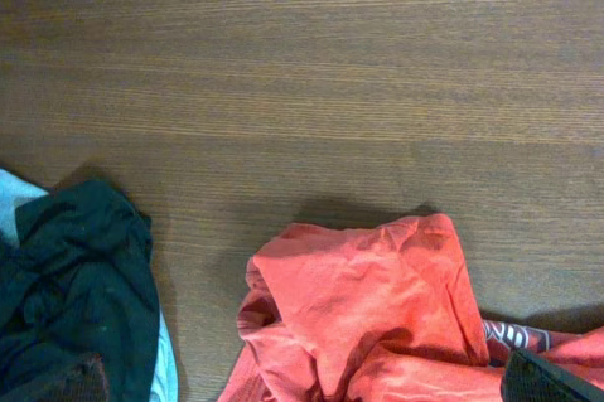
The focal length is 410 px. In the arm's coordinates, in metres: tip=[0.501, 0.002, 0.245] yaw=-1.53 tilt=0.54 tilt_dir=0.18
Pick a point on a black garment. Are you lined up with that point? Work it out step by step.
Black garment: pixel (10, 309)
Going straight down, the gripper lands at: (328, 296)
Error right in the image ≈ -0.252 m
Error up in the image ≈ -0.017 m
Image right, in the arm's axes = (cos(yaw), sin(yaw)) = (cos(-1.53), sin(-1.53)) = (0.041, -0.999)
Image up, in the arm's axes = (-sin(yaw), cos(yaw)) = (0.999, 0.041)
Move = error right × image right + error up × image up = -0.252 × (0.041, -0.999) + (-0.017) × (0.999, 0.041) = (-0.027, 0.251) m
Target = tip + move = (0.501, 0.002) + (-0.027, 0.251) = (0.474, 0.253) m
Distance to move = √((-0.027)² + 0.251²) = 0.252 m
Lined up (within 0.02 m)? 0.252 ≥ 0.02, so no
